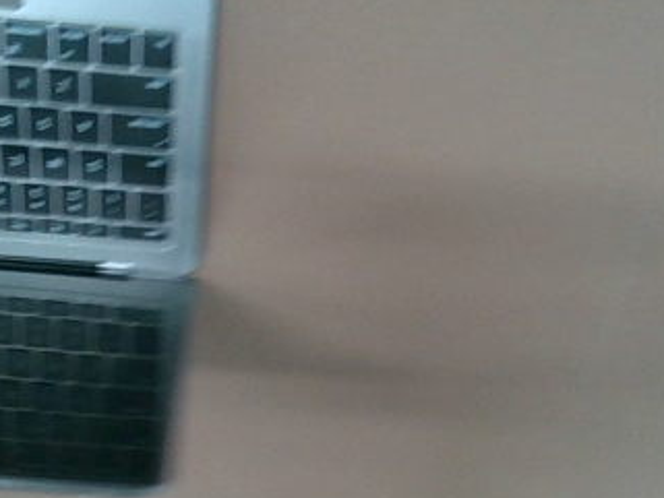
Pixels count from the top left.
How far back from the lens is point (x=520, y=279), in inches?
17.6 inches
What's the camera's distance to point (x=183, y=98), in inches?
15.2 inches
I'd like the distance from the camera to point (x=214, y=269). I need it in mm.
424 millimetres
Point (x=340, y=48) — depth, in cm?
39.5 centimetres
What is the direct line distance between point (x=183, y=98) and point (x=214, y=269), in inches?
3.6 inches
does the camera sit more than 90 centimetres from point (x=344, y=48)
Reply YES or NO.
NO
